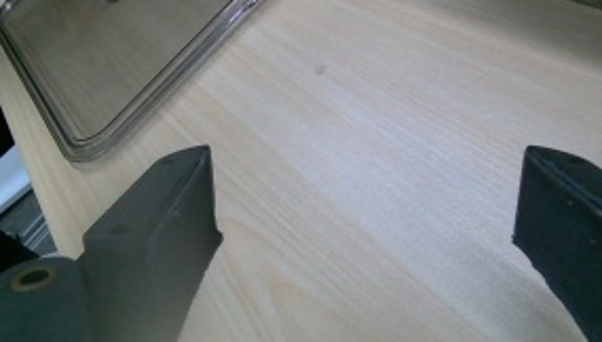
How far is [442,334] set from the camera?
138 mm

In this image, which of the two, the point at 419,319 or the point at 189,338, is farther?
the point at 189,338

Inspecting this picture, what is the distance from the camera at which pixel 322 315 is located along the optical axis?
158 mm

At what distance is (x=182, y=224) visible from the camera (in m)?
0.083

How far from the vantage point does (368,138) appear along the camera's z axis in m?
0.182

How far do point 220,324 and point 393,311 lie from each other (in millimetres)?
66

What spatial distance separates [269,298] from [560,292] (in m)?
0.107

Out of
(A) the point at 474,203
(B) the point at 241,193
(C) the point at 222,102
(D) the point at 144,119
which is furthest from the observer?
(D) the point at 144,119

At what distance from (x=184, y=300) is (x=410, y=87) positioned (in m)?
0.132

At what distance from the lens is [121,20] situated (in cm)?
32.3

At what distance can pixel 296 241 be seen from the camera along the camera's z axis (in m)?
0.176

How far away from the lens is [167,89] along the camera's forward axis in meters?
0.258

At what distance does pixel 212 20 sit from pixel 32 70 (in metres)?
0.162

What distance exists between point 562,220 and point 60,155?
26.9 cm

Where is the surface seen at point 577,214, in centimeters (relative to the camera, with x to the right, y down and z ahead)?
(4.7, 0.7, 7.6)

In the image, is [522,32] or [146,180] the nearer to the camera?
[146,180]

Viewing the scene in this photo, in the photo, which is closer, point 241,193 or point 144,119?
point 241,193

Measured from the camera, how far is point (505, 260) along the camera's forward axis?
13.8cm

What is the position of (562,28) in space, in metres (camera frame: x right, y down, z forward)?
(0.099, -0.054, 0.164)

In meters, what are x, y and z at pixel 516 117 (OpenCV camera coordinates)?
(0.076, -0.019, 0.157)

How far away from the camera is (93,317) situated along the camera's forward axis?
0.238 ft

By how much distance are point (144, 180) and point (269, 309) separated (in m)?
0.097

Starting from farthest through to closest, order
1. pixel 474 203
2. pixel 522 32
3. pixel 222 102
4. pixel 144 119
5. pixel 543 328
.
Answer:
pixel 144 119 > pixel 222 102 > pixel 522 32 > pixel 474 203 > pixel 543 328
